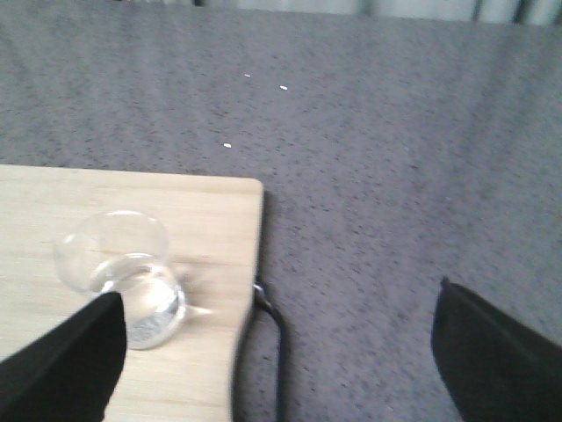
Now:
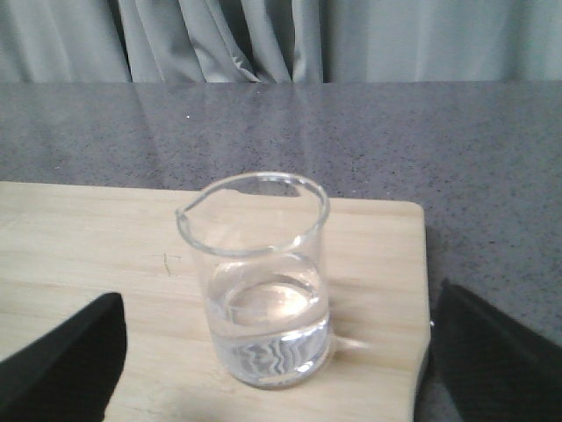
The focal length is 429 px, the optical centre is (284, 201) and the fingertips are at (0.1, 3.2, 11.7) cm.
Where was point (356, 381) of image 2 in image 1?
[201, 337]
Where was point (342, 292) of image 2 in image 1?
[196, 269]
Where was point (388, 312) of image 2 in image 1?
[225, 283]
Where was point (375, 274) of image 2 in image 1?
[219, 252]
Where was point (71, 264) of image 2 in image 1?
out of view
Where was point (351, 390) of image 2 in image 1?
[196, 345]
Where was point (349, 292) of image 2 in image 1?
[201, 268]
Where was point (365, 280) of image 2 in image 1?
[212, 257]
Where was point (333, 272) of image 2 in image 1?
[189, 251]
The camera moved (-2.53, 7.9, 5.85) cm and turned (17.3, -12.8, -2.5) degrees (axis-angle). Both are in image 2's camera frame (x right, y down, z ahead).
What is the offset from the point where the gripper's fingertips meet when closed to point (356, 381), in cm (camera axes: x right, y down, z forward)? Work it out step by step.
Match in image 1: (201, 337)
Lens distortion: small
With the camera's turn undone = (201, 337) rotated by (-17.3, 12.8, 2.5) degrees = (284, 493)
Disparity in y = 493 - 381 = 112 px
Pixels from centre = 493 - 201 = 292 px
Depth = (focal length * move down - pixels from centre * move ahead) / disparity = (429 * 7.9 - 292 * 5.85) / 112 = (3389.1 - 1708.2) / 112 = 1680.9 / 112 = 15.0 cm
Right of the camera = (x - centre x) * depth / focal length = (356 - 284) * 15.0 / 429 = 2.5 cm
Down from the camera = (y - centre y) * depth / focal length = (381 - 201) * 15.0 / 429 = 6.3 cm
Offset = (right, down, depth) - fingertips = (2.5, 6.3, 15.0) - (0.1, 3.2, 11.7) = (2.4, 3.1, 3.3) cm
Between the fingers? no
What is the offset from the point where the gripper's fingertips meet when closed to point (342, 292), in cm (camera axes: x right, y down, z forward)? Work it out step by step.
Match in image 1: (196, 269)
Lens distortion: small
With the camera's turn undone = (196, 269) rotated by (-17.3, 12.8, 2.5) degrees = (284, 408)
Disparity in y = 408 - 292 = 116 px
Pixels from centre = 408 - 201 = 207 px
Depth = (focal length * move down - pixels from centre * move ahead) / disparity = (429 * 7.9 - 207 * 5.85) / 116 = (3389.1 - 1210.95) / 116 = 2178.15 / 116 = 18.8 cm
Right of the camera = (x - centre x) * depth / focal length = (342 - 284) * 18.8 / 429 = 2.5 cm
Down from the camera = (y - centre y) * depth / focal length = (292 - 201) * 18.8 / 429 = 4.0 cm
Offset = (right, down, depth) - fingertips = (2.5, 4.0, 18.8) - (0.1, 3.2, 11.7) = (2.4, 0.8, 7.1) cm
Between the fingers? no
